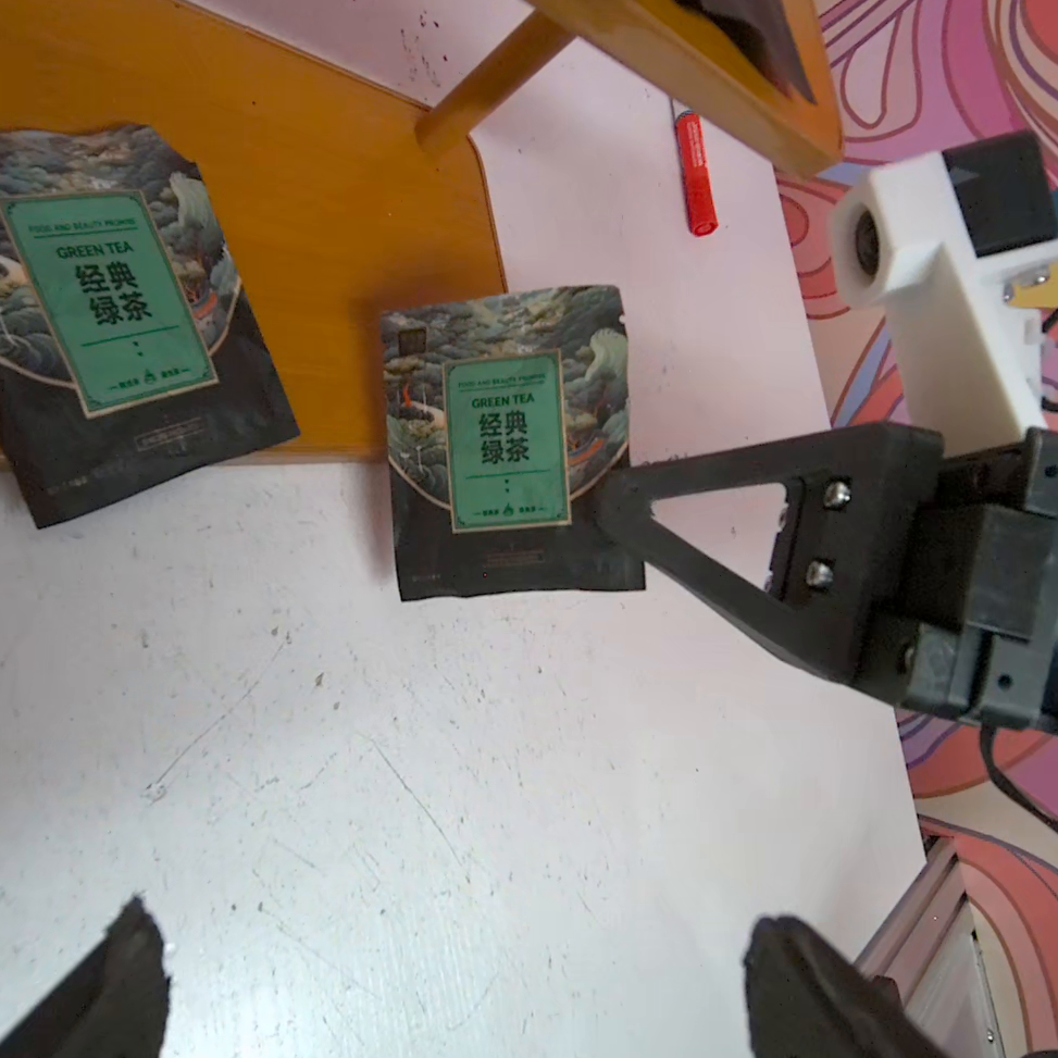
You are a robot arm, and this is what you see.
Q: Is the green label @ [94, 250] more than 5 cm in width?
A: Nope.
Q: depth check: the marker vs the green label @ [94, 250], which is farther
A: The marker.
